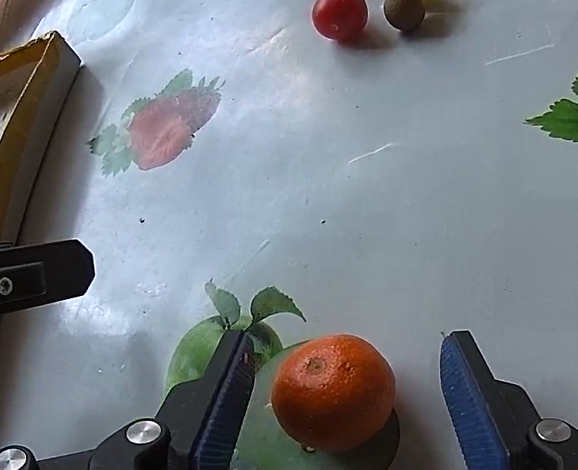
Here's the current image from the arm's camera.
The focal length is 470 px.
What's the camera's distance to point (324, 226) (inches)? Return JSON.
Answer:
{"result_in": 7.3}
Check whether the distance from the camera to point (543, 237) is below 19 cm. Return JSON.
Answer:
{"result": true}
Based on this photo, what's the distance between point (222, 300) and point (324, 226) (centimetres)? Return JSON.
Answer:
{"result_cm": 5.0}
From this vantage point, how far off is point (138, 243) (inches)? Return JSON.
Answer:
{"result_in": 8.7}
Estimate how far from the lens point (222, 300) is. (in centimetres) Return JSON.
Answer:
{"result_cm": 18.6}
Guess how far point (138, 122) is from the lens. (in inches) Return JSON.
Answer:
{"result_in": 10.7}
